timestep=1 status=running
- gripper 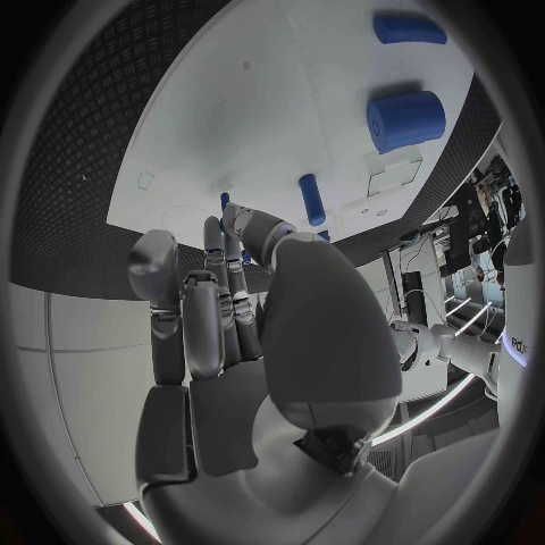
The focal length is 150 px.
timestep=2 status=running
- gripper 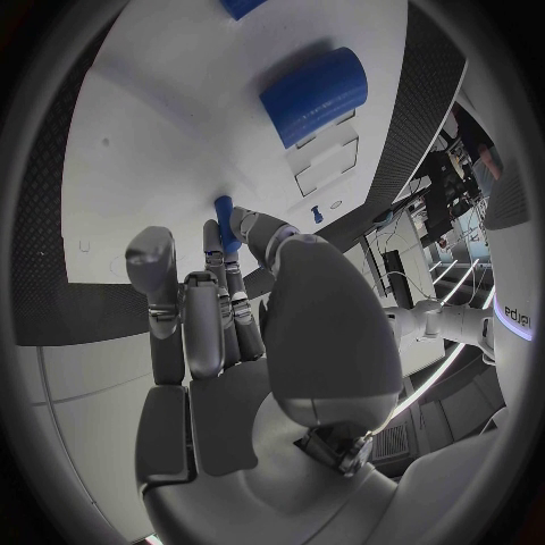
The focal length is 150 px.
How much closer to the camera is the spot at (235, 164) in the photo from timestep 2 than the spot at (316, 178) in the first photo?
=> 31 millimeters
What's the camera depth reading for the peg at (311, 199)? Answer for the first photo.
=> Around 130 millimeters
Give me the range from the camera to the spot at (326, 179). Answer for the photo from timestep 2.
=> Around 154 millimeters
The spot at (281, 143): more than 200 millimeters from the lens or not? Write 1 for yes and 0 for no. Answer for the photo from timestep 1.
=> 0
